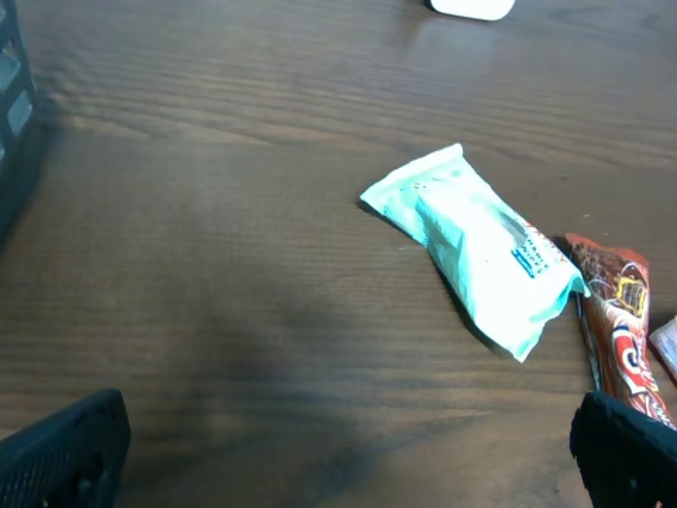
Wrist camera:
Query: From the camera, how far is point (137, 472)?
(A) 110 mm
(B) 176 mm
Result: B
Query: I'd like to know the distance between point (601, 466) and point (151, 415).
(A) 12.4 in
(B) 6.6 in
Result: B
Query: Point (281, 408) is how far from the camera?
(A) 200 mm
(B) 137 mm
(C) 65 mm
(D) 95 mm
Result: A
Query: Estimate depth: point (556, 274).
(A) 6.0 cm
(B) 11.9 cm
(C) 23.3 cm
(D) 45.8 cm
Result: C
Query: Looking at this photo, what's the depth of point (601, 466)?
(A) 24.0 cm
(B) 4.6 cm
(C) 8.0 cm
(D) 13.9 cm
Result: C
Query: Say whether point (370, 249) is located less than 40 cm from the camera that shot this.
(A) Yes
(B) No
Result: A
